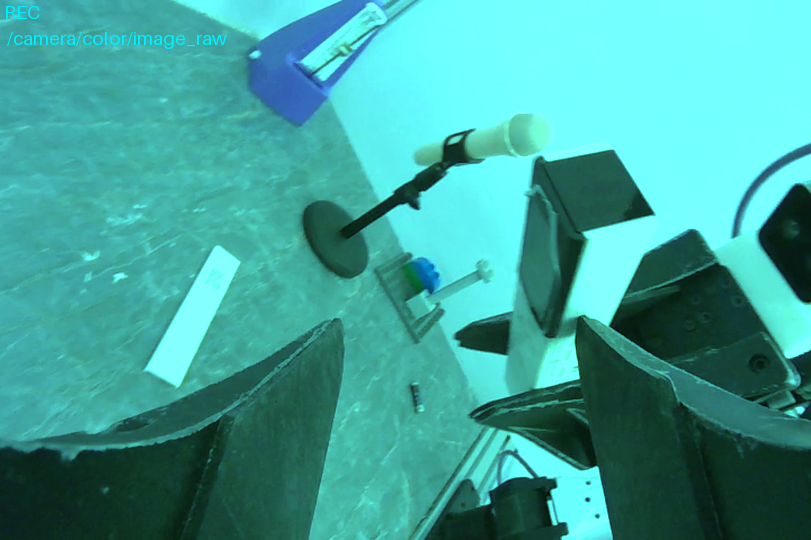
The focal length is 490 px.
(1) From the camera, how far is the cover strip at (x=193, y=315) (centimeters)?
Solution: Roughly 42 centimetres.
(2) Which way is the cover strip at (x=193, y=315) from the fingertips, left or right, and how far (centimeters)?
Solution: Left by 24 centimetres.
